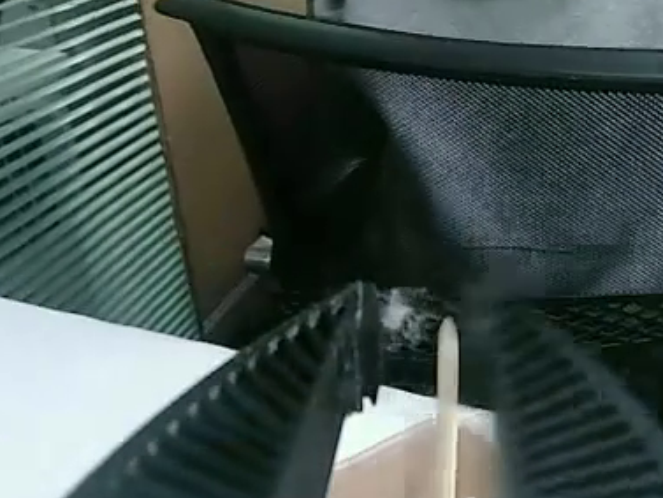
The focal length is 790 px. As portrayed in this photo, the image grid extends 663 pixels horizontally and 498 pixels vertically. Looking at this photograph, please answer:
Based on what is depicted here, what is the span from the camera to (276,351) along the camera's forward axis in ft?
0.386

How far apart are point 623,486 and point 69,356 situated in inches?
19.88

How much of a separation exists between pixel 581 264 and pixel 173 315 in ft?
2.527

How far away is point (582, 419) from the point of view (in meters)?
0.098

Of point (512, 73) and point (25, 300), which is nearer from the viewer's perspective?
point (512, 73)

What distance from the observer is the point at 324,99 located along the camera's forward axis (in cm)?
66.4

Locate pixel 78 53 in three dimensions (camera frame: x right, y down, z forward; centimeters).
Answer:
(-31.7, -24.7, 103.0)

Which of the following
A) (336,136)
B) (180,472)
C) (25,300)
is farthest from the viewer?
(25,300)

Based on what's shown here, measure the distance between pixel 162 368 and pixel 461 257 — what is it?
0.295 m

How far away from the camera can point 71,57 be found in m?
1.023

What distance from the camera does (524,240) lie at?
67.9cm

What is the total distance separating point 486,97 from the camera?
603 mm

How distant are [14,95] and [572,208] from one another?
2.186ft

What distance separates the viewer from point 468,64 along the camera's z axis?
0.505 m

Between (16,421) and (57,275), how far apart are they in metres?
0.606

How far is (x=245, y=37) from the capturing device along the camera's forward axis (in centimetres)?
57.9

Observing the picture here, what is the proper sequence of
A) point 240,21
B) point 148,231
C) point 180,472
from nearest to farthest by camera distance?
1. point 180,472
2. point 240,21
3. point 148,231

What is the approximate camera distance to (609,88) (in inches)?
18.41

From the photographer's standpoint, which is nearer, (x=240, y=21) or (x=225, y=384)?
(x=225, y=384)

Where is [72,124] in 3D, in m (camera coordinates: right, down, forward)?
(-0.324, -0.159, 1.039)

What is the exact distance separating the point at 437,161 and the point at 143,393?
0.298 meters

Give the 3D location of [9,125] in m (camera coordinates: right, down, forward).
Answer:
(-0.371, -0.145, 0.965)

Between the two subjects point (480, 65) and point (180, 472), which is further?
point (480, 65)
